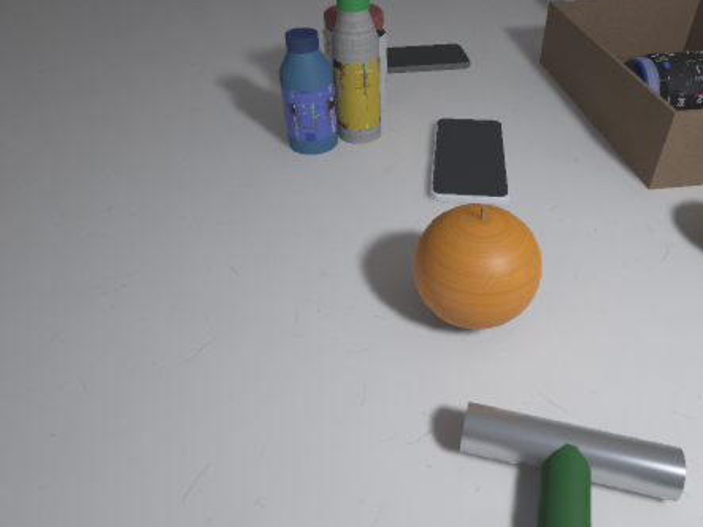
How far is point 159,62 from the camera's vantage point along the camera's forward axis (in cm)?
75.5

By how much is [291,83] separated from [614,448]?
398 millimetres

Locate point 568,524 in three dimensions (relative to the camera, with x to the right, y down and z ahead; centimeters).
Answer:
(10.0, 11.9, 25.2)

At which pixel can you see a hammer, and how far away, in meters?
(568, 497), 0.261 meters

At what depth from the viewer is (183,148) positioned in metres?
0.58

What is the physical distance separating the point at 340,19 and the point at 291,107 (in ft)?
0.30

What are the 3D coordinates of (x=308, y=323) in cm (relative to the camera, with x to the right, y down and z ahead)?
(-2.9, 4.1, 39.0)

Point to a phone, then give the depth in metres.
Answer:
[470, 162], 0.519 metres

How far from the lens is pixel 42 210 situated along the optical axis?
0.51 metres

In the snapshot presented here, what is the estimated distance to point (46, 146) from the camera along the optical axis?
59.5cm

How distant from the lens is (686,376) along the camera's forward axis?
0.34m

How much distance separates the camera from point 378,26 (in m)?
0.56

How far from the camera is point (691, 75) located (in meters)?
0.51

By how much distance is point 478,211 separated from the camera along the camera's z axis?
0.35 meters
